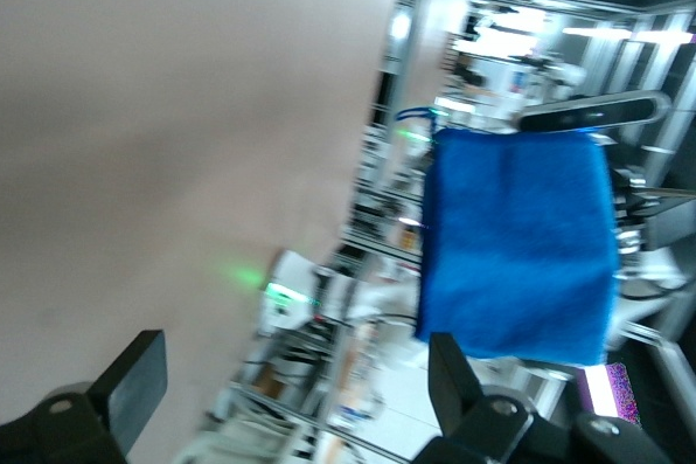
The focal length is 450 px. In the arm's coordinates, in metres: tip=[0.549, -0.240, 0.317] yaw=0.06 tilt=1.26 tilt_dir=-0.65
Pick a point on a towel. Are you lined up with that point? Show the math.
Towel: pixel (514, 242)
Where the gripper would land if lowered vertically: left of the image
Gap right in the image ≈ 0.128 m
Gap up in the image ≈ -0.044 m
Image right, in the arm's axes = (cos(yaw), sin(yaw)) = (cos(0.06), sin(0.06)) = (0.998, 0.060)
Image up, in the arm's axes = (-sin(yaw), cos(yaw)) = (-0.060, 0.998)
Move = gap right · image right + gap up · image up = 0.128 · (0.998, 0.060) + (-0.044) · (-0.060, 0.998) = (0.130, -0.036) m
Target = tip + move = (0.549, -0.240) + (0.130, -0.036) = (0.679, -0.276) m
Length of the move = √(0.130² + (-0.036)²) = 0.135 m
Lined up (within 0.02 m)? 0.135 ≥ 0.02, so no
